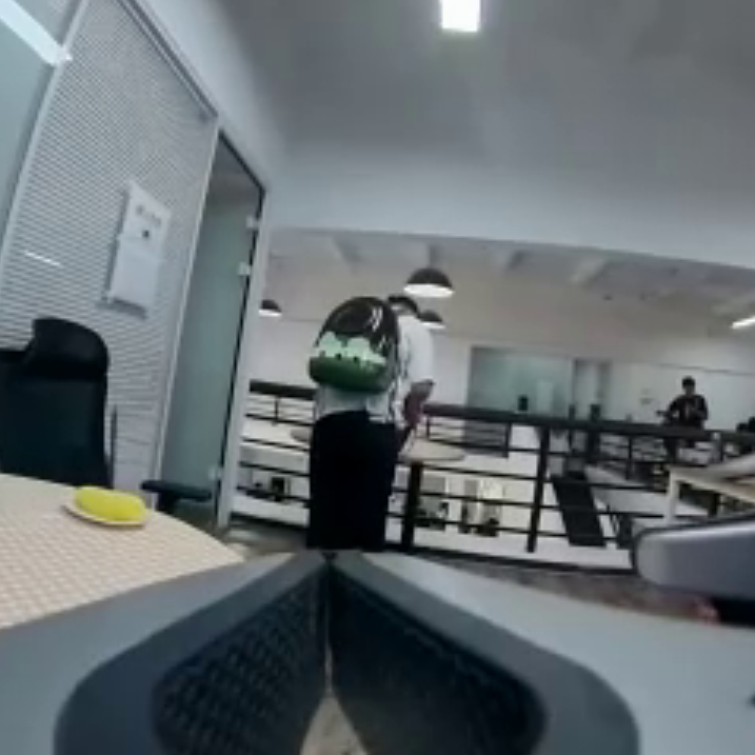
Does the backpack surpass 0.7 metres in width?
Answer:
no
